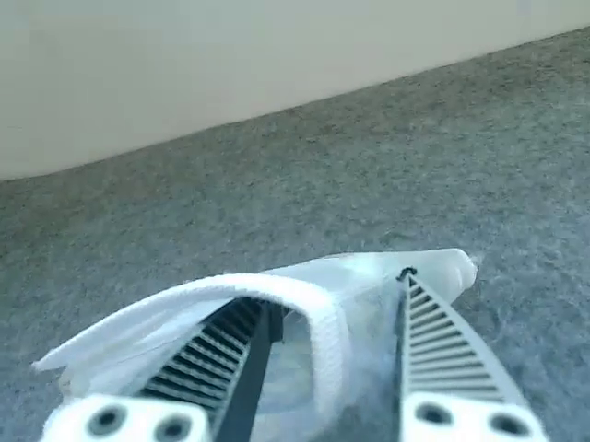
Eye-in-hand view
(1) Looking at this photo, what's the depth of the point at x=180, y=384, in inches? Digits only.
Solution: 3.4
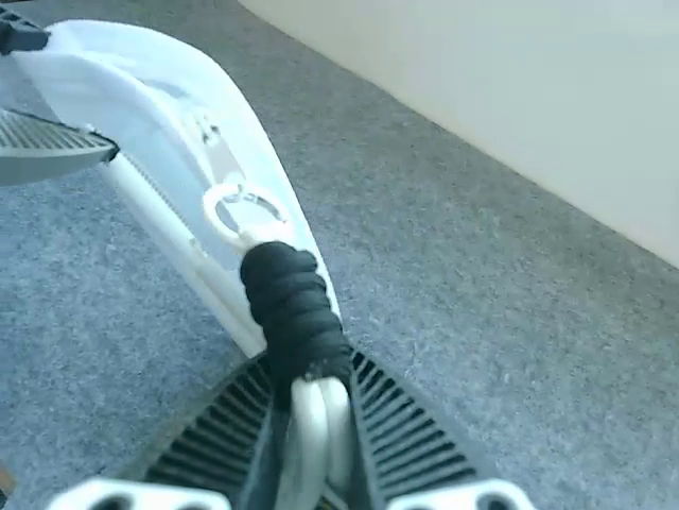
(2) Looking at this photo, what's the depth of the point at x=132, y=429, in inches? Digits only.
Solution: 10.7
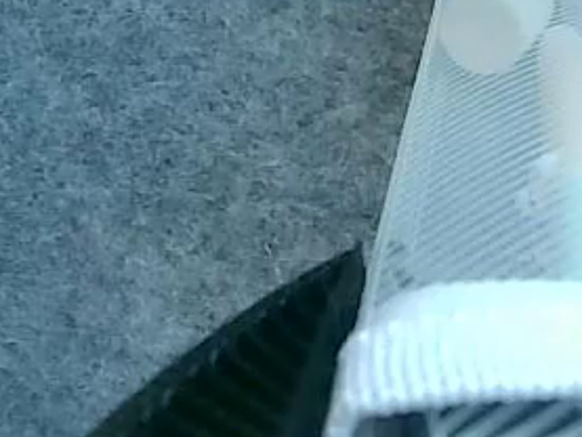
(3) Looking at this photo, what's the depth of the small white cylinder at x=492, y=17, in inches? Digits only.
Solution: 10.6
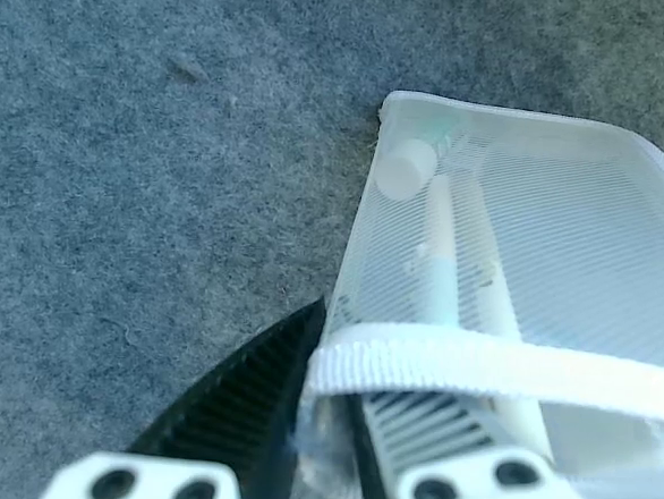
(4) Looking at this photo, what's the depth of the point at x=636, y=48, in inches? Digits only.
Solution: 11.5
